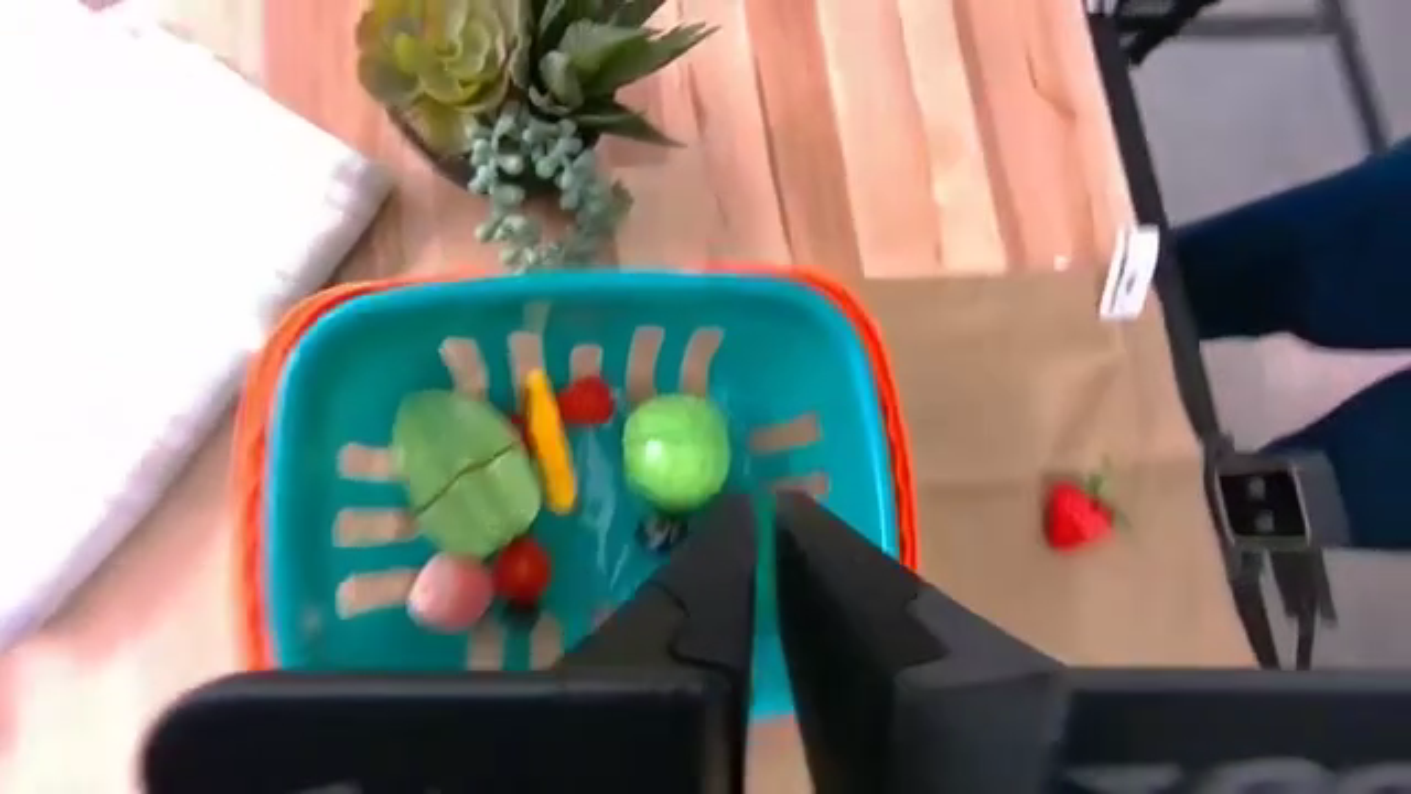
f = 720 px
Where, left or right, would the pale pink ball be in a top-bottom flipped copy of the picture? left
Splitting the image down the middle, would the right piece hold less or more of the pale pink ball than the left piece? less
